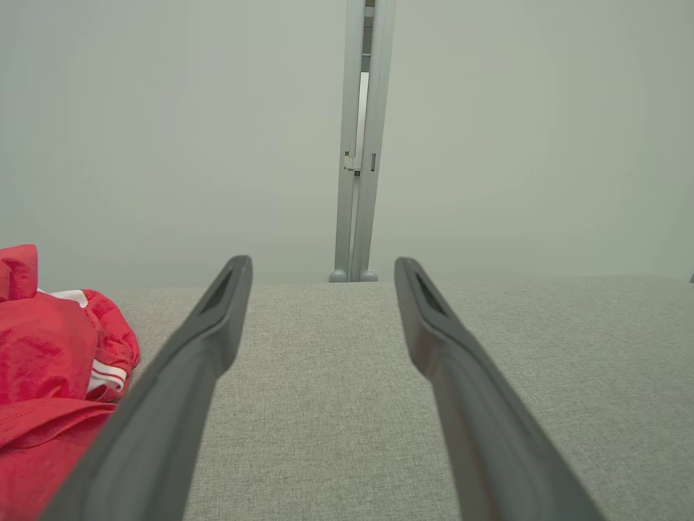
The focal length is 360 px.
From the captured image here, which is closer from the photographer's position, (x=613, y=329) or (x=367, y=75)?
(x=613, y=329)

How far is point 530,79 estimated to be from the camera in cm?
70.3

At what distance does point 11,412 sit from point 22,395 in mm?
20

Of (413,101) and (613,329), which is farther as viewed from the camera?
(413,101)

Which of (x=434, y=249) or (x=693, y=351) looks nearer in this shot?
(x=693, y=351)

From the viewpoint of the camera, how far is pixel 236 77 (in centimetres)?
60.4

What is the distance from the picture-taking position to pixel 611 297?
510mm

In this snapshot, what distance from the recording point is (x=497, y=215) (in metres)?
0.814

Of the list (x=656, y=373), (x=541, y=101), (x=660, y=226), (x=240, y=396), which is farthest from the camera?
(x=660, y=226)

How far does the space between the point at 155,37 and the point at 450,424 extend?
0.720m

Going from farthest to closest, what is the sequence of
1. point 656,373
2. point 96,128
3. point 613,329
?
1. point 96,128
2. point 613,329
3. point 656,373

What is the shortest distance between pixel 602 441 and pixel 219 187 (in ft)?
2.161

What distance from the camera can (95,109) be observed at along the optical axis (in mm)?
574

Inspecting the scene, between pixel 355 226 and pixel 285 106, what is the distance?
0.922 ft

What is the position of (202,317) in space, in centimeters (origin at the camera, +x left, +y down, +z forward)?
(3.4, 1.3, 8.0)

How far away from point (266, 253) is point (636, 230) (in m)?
0.889

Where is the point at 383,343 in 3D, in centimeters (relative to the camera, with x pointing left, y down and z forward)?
(-3.6, 8.2, 35.9)

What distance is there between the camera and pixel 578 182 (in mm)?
817

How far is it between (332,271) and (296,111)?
348 mm

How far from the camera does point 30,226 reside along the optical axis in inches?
24.75

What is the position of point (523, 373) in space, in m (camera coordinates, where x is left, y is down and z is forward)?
(-0.160, 0.103, 0.338)

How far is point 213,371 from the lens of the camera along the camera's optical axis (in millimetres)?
77

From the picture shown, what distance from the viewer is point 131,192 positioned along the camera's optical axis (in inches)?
25.40
